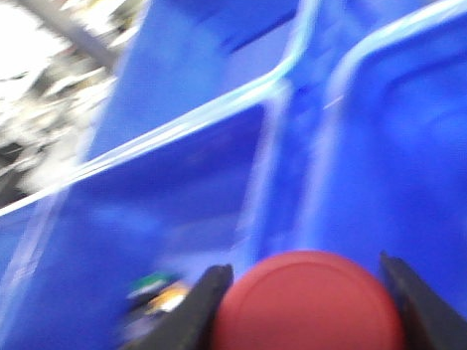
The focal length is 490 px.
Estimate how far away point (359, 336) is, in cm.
8.6
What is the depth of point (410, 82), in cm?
32.1
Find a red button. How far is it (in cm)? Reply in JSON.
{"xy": [309, 337], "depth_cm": 8.6}
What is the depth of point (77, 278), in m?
0.624
